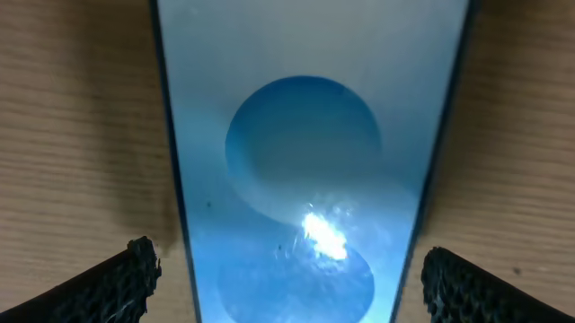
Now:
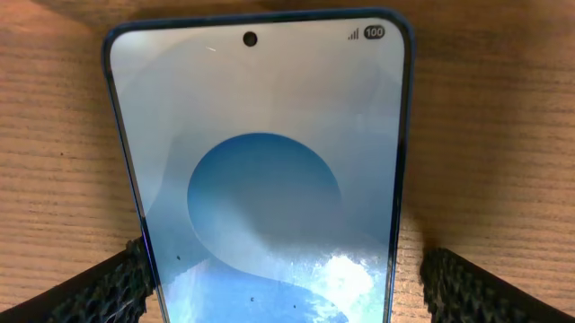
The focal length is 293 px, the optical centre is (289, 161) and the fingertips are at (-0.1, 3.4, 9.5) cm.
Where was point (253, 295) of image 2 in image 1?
[281, 244]
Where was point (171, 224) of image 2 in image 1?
[205, 166]
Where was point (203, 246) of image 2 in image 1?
[236, 191]
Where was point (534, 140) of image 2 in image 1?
[533, 97]
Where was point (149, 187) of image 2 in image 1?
[186, 125]
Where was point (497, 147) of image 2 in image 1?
[500, 103]
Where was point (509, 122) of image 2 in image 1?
[515, 79]
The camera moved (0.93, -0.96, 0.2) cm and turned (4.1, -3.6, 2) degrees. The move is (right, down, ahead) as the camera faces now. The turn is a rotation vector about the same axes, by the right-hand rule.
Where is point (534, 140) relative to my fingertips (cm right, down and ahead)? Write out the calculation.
Match in image 1: (533, 97)
Lens distortion: small
With the camera's turn undone = (533, 97) rotated by (-4.1, 3.6, -2) degrees = (560, 107)
Parallax in y = 107 - 140 = -33 px
Pixels from centre = 107 - 161 = -54 px
Depth = (focal length * move down - pixels from centre * move ahead) / parallax = (293 * (-0.96) - (-54) * 0.2) / (-33) = (-281.28 - (-10.8)) / (-33) = -270.48 / (-33) = 8.2 cm
Right of the camera = (x - centre x) * depth / focal length = (534 - 289) * 8.2 / 293 = 6.9 cm
Down from the camera = (y - centre y) * depth / focal length = (140 - 161) * 8.2 / 293 = -0.6 cm
Offset = (right, down, depth) - fingertips = (6.9, -0.6, 8.2) - (-0.1, 3.4, 9.5) = (7.0, -4.0, -1.3) cm
Is that point where the fingertips would close? no
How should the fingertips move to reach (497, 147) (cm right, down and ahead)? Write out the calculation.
Match in image 1: (500, 103)
Lens distortion: small
With the camera's turn undone = (500, 103) rotated by (-4.1, 3.6, -2) degrees = (524, 114)
Parallax in y = 114 - 147 = -33 px
Pixels from centre = 114 - 161 = -47 px
Depth = (focal length * move down - pixels from centre * move ahead) / parallax = (293 * (-0.96) - (-47) * 0.2) / (-33) = (-281.28 - (-9.4)) / (-33) = -271.88 / (-33) = 8.2 cm
Right of the camera = (x - centre x) * depth / focal length = (497 - 289) * 8.2 / 293 = 5.8 cm
Down from the camera = (y - centre y) * depth / focal length = (147 - 161) * 8.2 / 293 = -0.4 cm
Offset = (right, down, depth) - fingertips = (5.8, -0.4, 8.2) - (-0.1, 3.4, 9.5) = (5.9, -3.8, -1.3) cm
Is that point where the fingertips would close? no
